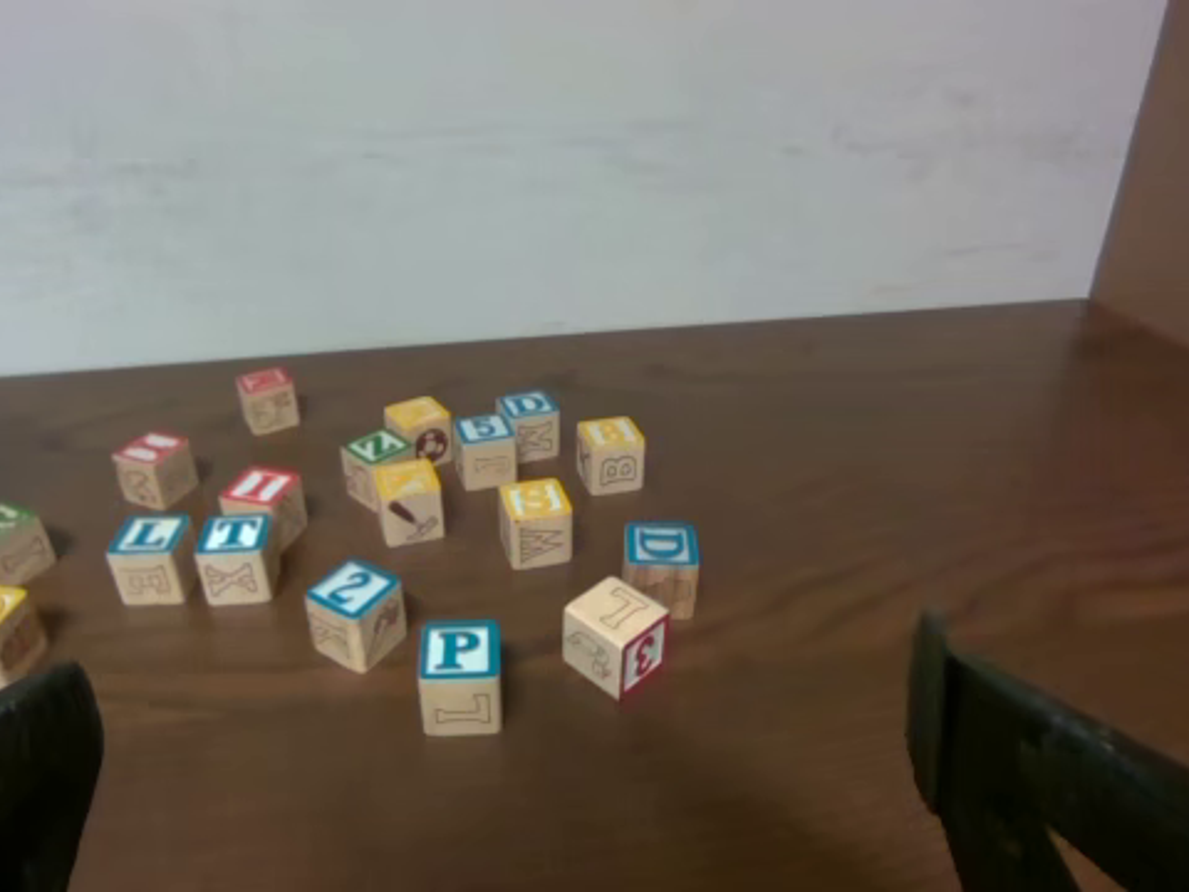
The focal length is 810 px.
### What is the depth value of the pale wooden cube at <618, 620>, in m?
0.309

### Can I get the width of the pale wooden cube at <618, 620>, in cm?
4.2

